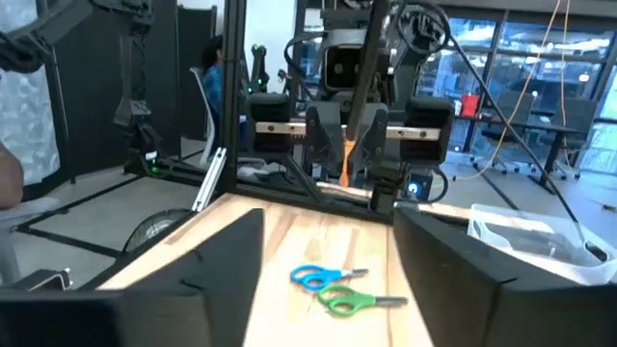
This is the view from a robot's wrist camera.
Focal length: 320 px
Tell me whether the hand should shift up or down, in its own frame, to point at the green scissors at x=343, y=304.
Down.
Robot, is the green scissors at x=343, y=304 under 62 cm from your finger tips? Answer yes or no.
Yes.
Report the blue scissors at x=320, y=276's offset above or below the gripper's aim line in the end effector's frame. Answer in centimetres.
Down: 26 cm.
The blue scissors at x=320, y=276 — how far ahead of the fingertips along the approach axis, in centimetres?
29 cm.
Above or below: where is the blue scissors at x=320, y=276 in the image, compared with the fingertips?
Below.
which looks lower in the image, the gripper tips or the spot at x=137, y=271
The spot at x=137, y=271.
